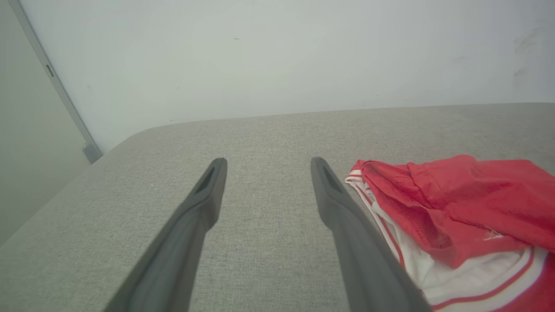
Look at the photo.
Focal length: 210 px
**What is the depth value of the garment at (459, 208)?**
~0.203 meters.

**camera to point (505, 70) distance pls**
~0.621 meters.

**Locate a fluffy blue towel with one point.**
No fluffy blue towel in view, so I can't say.

